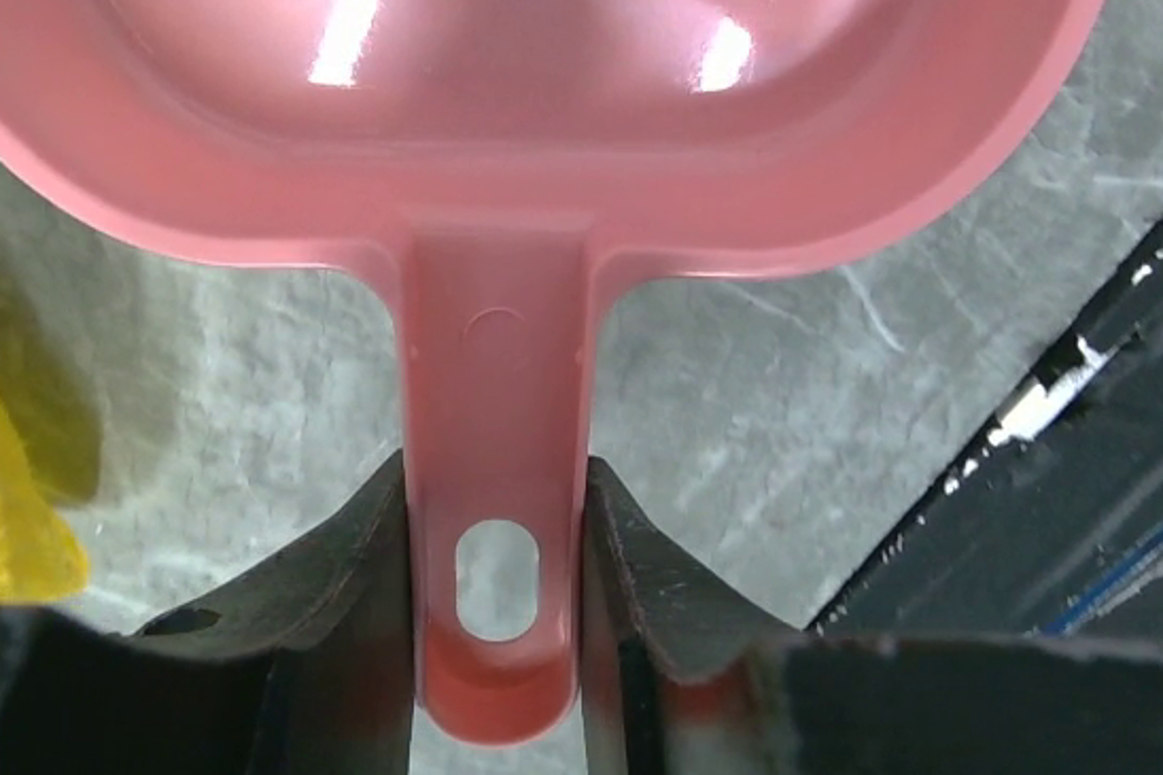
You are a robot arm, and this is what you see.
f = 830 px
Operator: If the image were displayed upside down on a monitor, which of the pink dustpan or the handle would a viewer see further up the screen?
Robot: The handle
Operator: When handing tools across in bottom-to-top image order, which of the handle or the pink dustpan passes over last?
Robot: The pink dustpan
